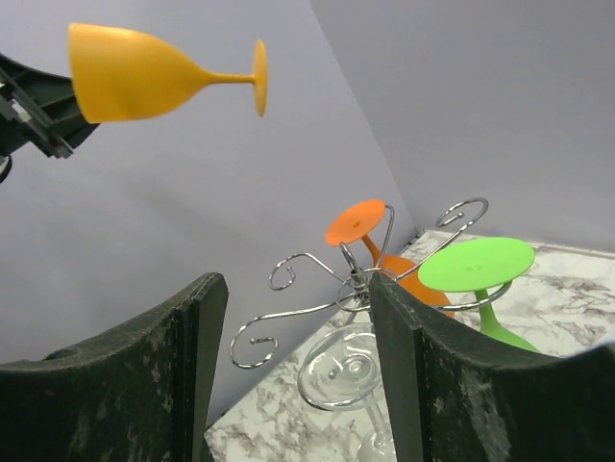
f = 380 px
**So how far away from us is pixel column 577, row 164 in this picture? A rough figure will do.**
That's 59 centimeters.

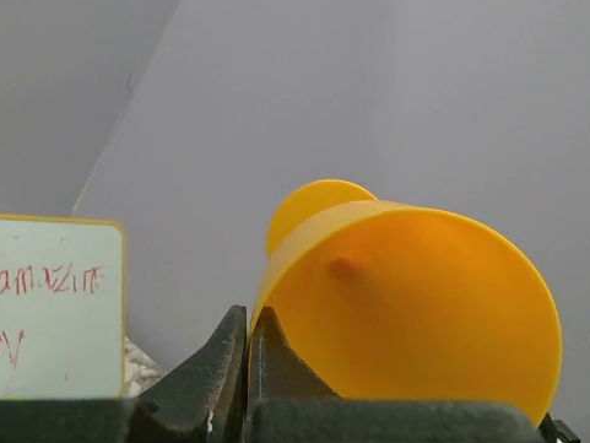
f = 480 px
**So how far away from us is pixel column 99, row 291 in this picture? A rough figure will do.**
That's 70 centimeters.

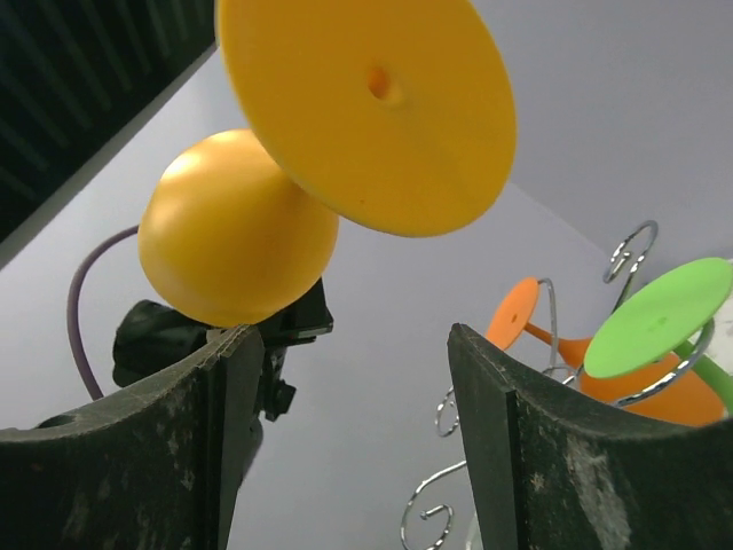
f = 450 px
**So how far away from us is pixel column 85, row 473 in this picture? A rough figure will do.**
That's 6 centimeters.

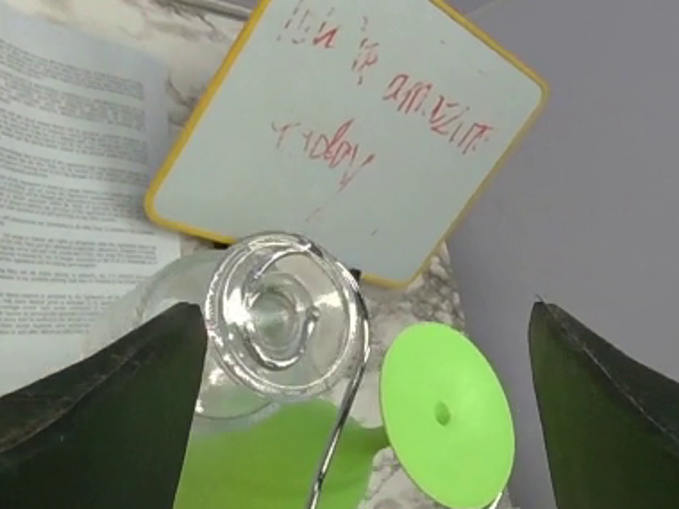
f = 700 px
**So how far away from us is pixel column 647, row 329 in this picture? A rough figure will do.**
That's 82 centimeters.

